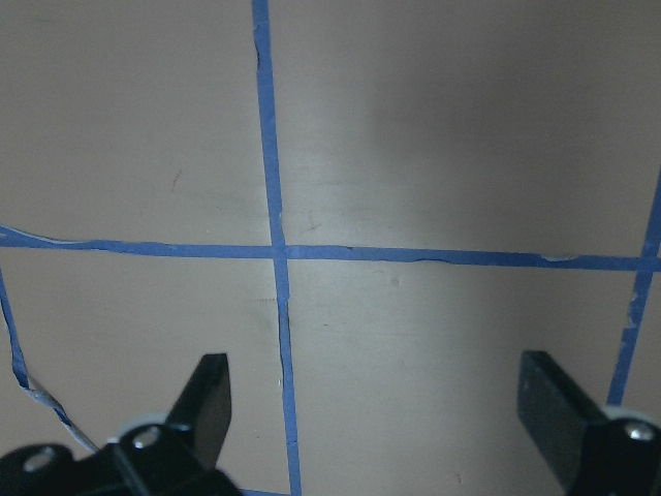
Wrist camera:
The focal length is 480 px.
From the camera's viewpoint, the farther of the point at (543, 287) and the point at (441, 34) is the point at (543, 287).
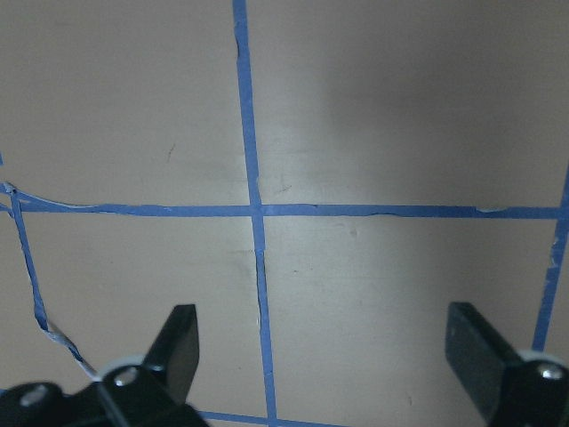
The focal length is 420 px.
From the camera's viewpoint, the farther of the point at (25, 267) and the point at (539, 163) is the point at (25, 267).
